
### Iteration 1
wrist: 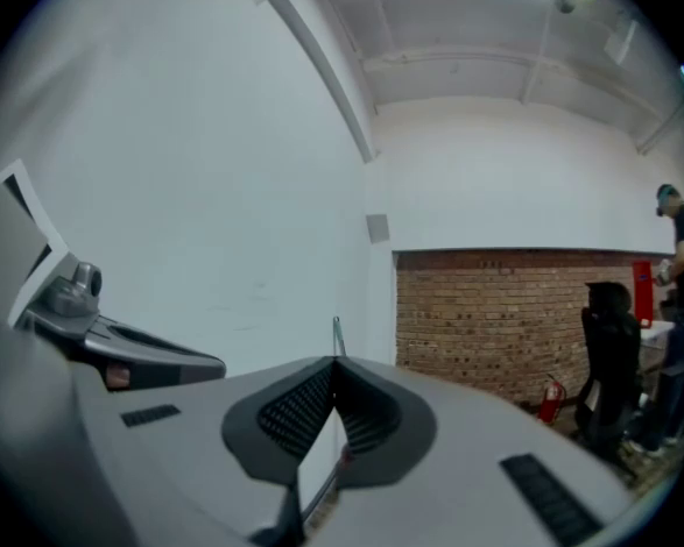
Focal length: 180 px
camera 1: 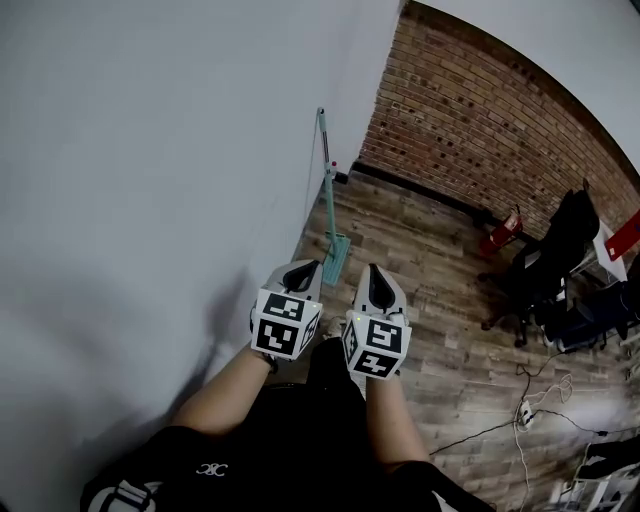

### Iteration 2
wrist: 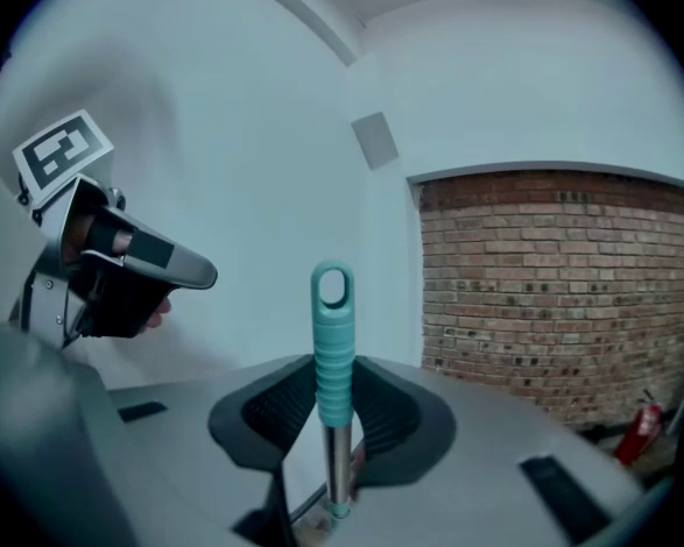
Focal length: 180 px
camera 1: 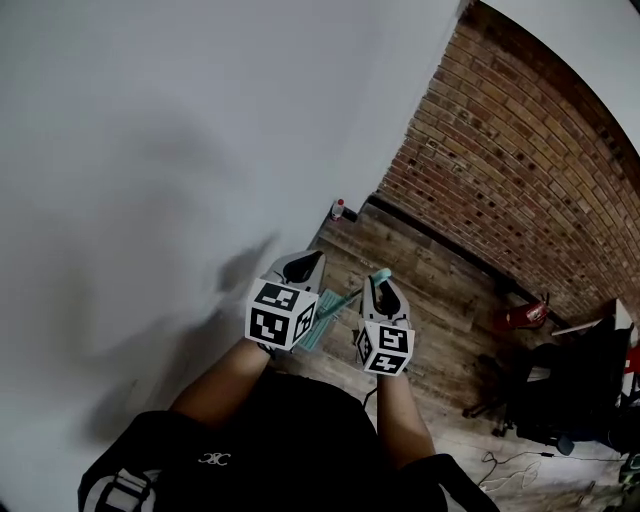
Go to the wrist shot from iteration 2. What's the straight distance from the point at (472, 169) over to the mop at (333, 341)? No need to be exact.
approximately 0.89 m

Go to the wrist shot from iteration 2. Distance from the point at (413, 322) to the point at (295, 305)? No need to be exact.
approximately 0.58 m

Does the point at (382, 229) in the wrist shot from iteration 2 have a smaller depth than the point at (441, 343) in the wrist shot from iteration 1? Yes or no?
yes

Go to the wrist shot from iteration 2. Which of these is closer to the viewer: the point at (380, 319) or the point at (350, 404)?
the point at (350, 404)

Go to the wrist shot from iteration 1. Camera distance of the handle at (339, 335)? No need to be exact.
approximately 0.71 m

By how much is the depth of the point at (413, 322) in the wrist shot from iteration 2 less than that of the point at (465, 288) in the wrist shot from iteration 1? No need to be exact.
0.46 m

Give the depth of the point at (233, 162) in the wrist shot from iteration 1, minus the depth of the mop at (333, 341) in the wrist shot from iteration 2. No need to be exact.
0.18 m

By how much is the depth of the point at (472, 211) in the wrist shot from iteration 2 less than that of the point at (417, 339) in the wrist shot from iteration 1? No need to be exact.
0.64 m

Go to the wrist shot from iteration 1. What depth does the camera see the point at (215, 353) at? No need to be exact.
approximately 0.26 m

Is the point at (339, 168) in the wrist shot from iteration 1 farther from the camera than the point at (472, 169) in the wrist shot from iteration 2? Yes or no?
yes

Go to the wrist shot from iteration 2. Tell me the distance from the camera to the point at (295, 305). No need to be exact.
approximately 0.42 m

